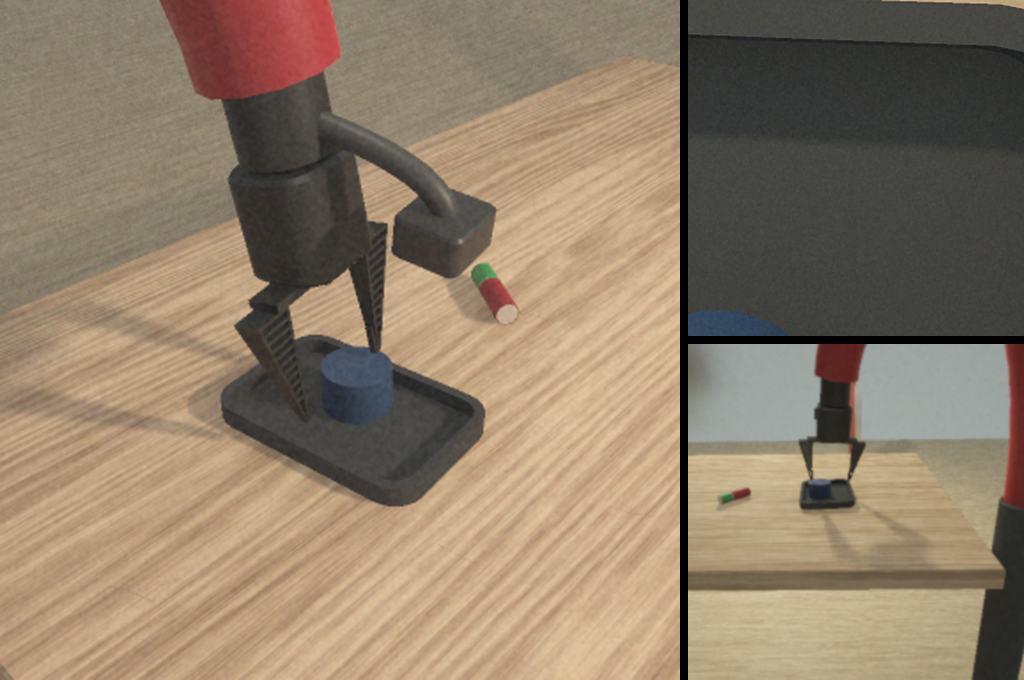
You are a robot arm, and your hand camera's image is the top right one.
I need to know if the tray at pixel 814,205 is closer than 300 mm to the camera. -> Yes
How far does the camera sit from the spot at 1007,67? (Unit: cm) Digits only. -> 13.7
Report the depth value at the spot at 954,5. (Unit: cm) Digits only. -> 12.5
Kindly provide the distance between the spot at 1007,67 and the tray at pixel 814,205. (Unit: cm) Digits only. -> 4.3
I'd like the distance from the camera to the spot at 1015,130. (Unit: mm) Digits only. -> 138
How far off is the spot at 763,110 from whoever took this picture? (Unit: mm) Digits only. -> 135
